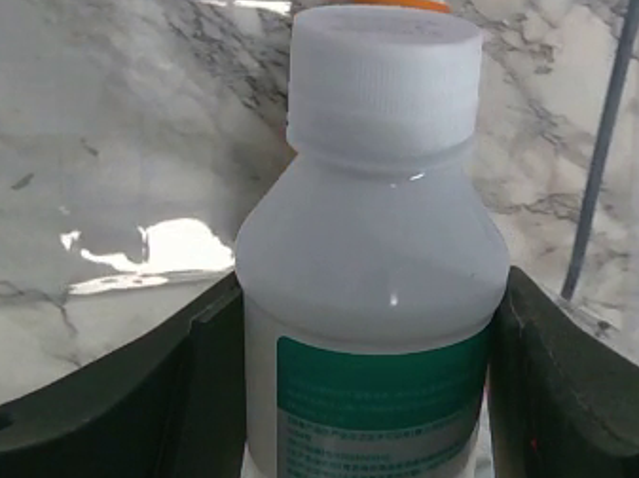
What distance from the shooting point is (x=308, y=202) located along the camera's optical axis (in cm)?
11.5

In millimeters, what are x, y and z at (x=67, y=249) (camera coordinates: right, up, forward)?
(-74, -3, 230)

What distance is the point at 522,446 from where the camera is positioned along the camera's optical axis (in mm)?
95

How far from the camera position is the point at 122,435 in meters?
0.077

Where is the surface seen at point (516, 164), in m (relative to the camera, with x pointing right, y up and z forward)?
(0.078, 0.030, 0.287)

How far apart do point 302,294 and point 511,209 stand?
0.655ft

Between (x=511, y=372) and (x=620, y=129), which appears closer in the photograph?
(x=511, y=372)

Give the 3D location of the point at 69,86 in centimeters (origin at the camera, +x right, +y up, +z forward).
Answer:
(-6.8, 4.2, 21.1)

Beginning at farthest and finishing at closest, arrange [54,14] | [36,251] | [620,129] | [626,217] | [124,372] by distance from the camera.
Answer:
[626,217] > [620,129] > [36,251] > [54,14] > [124,372]

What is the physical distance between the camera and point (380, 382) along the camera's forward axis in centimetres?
11.4

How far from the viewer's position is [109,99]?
0.712 feet

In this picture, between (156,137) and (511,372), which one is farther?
(156,137)

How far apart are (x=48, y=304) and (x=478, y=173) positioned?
156mm

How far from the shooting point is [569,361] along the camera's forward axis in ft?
0.299

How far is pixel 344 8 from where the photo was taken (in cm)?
12.1

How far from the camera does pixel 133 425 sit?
0.080 meters

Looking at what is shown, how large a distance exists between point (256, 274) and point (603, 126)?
22.7cm

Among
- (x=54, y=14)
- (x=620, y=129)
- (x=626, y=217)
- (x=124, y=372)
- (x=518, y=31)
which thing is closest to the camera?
(x=124, y=372)

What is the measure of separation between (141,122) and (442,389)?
139 mm

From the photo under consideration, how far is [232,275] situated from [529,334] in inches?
2.30

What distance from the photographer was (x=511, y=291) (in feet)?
0.403

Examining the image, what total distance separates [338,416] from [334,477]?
1.2 cm

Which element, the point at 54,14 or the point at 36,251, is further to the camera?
the point at 36,251
